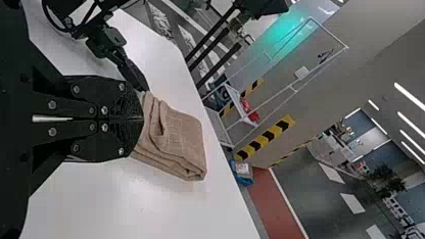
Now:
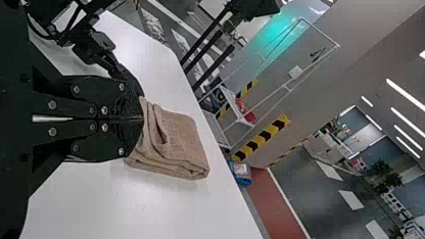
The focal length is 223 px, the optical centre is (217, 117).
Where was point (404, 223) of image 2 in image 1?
[405, 229]
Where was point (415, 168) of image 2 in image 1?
[419, 173]
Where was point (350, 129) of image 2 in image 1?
[355, 132]
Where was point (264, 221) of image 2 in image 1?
[263, 221]
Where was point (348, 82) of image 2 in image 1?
[356, 85]
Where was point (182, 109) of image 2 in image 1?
[184, 107]
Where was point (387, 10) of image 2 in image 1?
[400, 12]
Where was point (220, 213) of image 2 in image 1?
[219, 217]
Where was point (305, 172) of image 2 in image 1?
[308, 173]
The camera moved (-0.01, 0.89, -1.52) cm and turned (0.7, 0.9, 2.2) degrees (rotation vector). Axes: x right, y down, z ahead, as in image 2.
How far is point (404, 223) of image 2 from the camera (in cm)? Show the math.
In image 1: (405, 229)
Lens distortion: small
With the camera's turn undone = (405, 229) rotated by (-0.7, -0.9, -2.2) degrees = (404, 224)
Disparity in y = 224 - 223 = 1 px, too small to triangulate
Depth ~ 1088.4 cm
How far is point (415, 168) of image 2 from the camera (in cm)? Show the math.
In image 1: (419, 173)
Lens distortion: small
With the camera's turn undone = (419, 173) rotated by (-0.7, -0.9, -2.2) degrees = (415, 167)
Disparity in y = 167 - 168 = -1 px, too small to triangulate
Depth ~ 1113.1 cm
